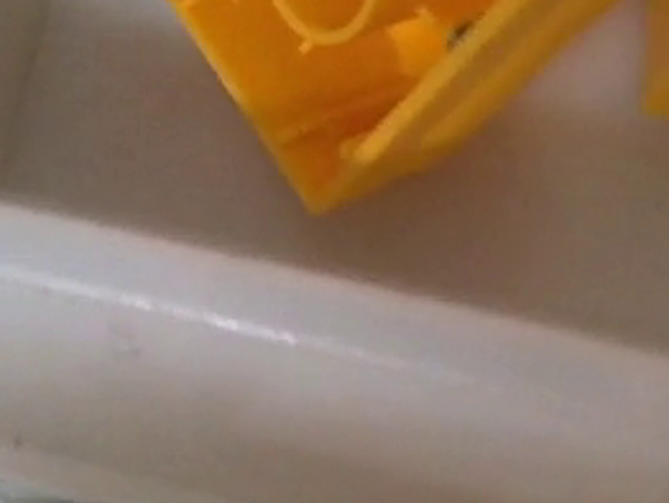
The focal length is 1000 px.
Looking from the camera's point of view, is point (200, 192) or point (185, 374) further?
point (200, 192)

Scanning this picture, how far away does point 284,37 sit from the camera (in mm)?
93

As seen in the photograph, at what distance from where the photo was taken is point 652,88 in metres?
0.105

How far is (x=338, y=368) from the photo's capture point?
2.71 inches

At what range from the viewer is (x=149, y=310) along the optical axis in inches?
2.70

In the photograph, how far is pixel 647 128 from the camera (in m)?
0.110

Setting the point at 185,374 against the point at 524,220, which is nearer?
the point at 185,374

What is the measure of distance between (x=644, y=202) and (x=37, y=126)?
0.221 ft

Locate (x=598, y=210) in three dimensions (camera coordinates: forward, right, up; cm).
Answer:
(10.9, 2.8, 0.4)

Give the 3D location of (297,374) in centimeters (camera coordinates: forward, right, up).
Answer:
(6.9, -0.3, -0.9)

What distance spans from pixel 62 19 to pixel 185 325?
2.34 inches

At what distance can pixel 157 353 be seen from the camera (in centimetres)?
7.1

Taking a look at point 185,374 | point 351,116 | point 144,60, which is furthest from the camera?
point 144,60

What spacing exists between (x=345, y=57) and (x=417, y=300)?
0.031 meters

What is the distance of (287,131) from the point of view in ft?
0.312

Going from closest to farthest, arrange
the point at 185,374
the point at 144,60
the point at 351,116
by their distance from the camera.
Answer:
1. the point at 185,374
2. the point at 351,116
3. the point at 144,60

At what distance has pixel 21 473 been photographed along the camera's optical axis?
8.0 centimetres

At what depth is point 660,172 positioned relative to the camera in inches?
4.31

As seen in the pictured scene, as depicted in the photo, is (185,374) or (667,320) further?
(667,320)

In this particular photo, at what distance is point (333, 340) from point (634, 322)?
0.167 ft

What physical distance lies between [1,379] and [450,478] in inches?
1.36

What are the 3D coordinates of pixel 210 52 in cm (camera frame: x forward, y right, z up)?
(9.5, -1.2, 1.8)

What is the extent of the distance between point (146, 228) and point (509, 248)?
0.040m
